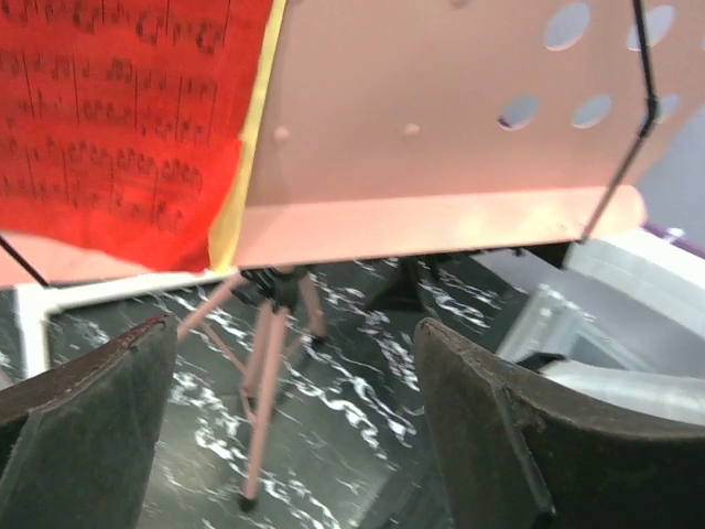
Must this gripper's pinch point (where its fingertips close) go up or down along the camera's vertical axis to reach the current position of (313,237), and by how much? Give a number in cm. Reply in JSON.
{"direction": "up", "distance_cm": 3.3}

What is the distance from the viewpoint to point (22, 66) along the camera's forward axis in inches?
6.16

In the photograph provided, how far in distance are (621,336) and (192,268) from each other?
82.7cm

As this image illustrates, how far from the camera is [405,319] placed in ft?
2.490

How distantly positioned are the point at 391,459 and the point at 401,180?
1.556ft

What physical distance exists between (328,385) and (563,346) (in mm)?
408

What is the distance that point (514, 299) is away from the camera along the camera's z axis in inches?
33.30

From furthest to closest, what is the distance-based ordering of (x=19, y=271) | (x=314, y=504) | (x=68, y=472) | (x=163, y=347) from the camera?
(x=314, y=504) > (x=19, y=271) > (x=163, y=347) > (x=68, y=472)

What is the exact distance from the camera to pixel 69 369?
0.092m

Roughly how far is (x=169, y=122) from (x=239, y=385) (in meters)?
0.492

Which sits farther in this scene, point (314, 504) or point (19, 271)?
point (314, 504)

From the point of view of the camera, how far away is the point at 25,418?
66 millimetres

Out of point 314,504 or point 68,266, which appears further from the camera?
point 314,504

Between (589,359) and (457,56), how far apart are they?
2.416 ft

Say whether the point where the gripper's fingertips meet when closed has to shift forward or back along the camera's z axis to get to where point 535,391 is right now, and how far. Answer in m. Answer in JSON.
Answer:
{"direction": "back", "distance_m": 0.058}

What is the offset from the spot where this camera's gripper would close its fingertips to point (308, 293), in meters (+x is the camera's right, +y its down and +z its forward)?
(-0.050, 0.026, 0.585)

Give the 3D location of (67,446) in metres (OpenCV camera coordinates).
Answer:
(-0.049, 0.031, 0.076)

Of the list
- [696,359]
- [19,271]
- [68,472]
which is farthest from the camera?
[696,359]

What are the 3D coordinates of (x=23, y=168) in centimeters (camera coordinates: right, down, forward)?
(-13.9, -4.1, 18.7)

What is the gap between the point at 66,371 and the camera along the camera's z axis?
9.0cm

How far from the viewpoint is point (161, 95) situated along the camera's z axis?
17.9 centimetres

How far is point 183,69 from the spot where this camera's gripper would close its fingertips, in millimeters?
106

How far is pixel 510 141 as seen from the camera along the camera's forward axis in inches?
10.10

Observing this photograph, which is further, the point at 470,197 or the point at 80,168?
the point at 470,197

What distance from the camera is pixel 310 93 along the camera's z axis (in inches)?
7.89

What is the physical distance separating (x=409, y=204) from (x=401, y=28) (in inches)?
4.03

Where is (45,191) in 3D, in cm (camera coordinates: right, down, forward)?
(-13.6, -3.3, 19.8)
